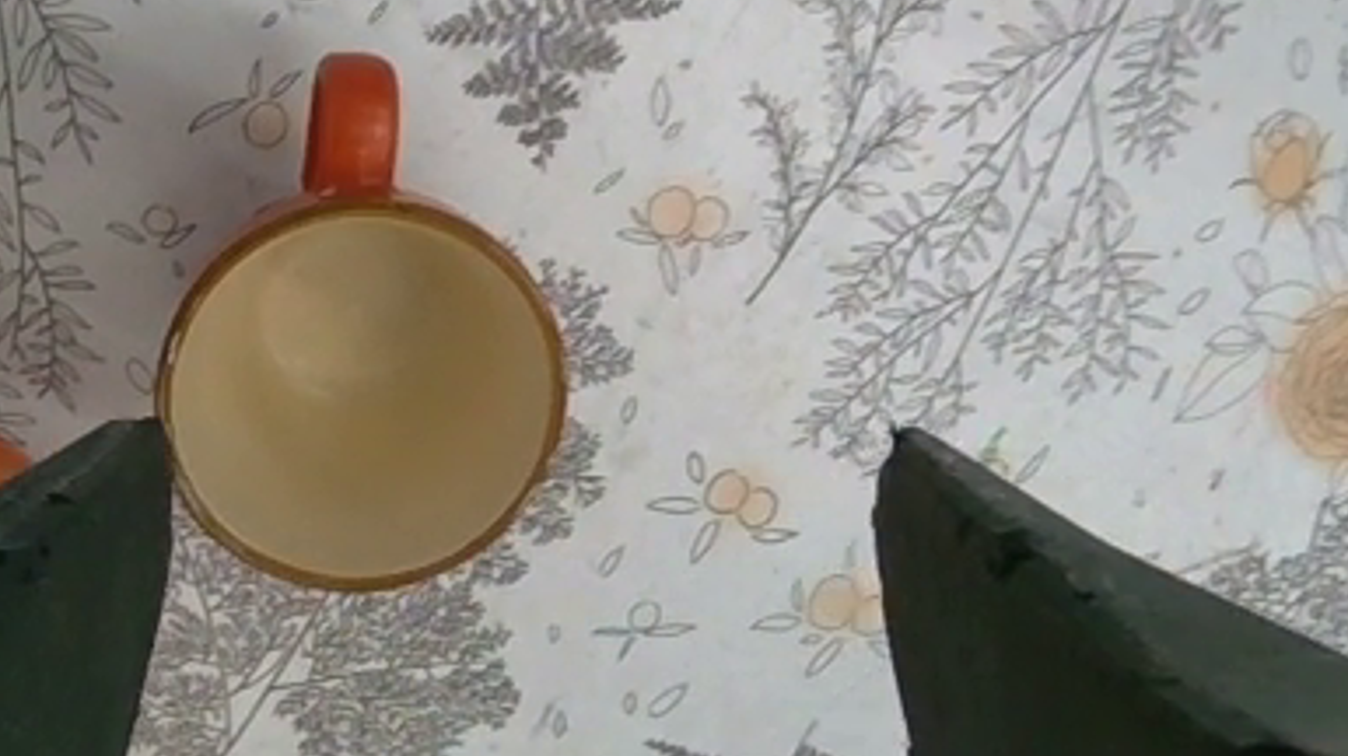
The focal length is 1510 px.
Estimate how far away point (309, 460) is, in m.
0.243
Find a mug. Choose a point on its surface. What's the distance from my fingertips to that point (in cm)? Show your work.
Where the fingertips would meet: pixel (513, 458), depth ≈ 14.9 cm
Mug: pixel (358, 365), depth ≈ 24.5 cm
Forward = object depth - fingertip depth = 24.5 - 14.9 = 9.6 cm
Right of the fingertips ≈ -2.7 cm
Down from the fingertips ≈ -0.3 cm
Distance = √(forward² + right² + down²) = √(9.6² + (-2.7)² + (-0.3)²) = 10.0 cm
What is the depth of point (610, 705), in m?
0.321
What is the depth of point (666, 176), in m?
0.295
